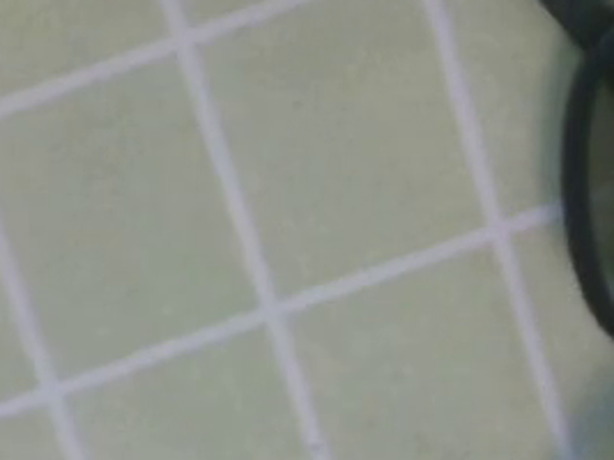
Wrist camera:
Estimate depth: the spot at pixel (589, 95). Round it. Write numbers in words. Answer: Nine inches.
How far is the spot at pixel (511, 83) from me, looking through this camera? Round it. Write numbers in words. Answer: Nine inches.
the camera and the spot at pixel (433, 63) more than 20 inches apart? True or false? Answer: False.
Distance of the spot at pixel (88, 152) relative to the spot at pixel (509, 265)? Round it. Write numbers in words. Answer: Three inches.
How far away from the viewer does the spot at pixel (88, 152) sit? Round it. Write numbers in words. Answer: Nine inches.
